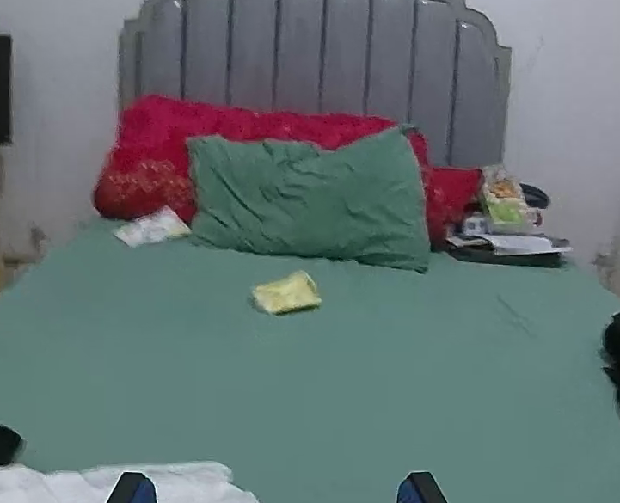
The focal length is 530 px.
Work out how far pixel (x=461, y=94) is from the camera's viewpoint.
approximately 1.9 metres
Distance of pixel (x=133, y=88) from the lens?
approximately 1.8 metres
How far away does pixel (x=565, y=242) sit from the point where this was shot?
approximately 1.4 metres
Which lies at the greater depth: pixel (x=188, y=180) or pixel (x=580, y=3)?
pixel (x=580, y=3)
